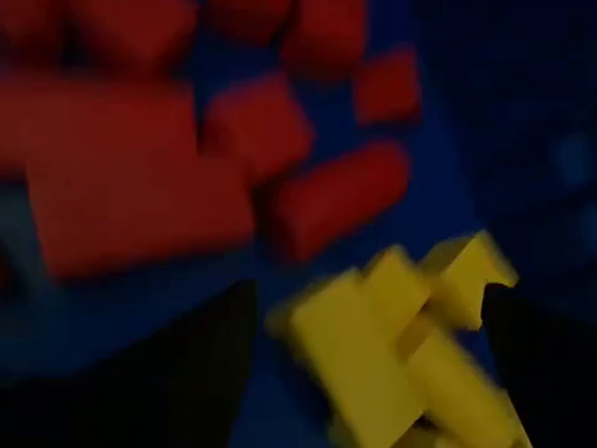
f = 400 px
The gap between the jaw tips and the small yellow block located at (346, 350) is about 0.04 meters.
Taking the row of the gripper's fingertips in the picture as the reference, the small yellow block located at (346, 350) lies below it.
